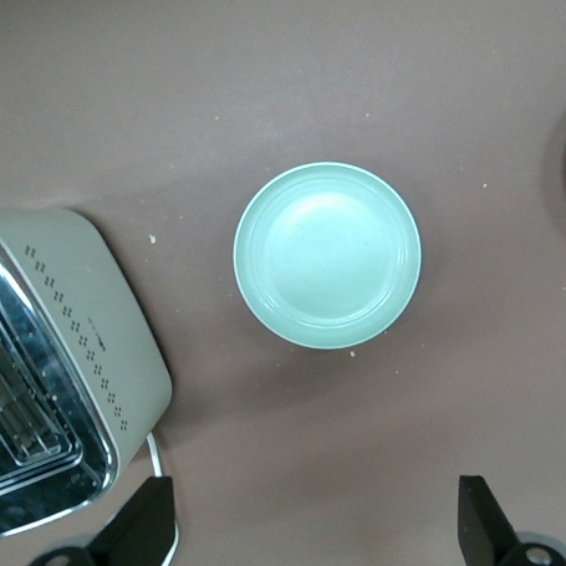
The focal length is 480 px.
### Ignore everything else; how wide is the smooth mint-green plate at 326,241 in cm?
Approximately 19.9 centimetres.

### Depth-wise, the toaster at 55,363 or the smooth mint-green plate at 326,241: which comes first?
The toaster is closer to the camera.

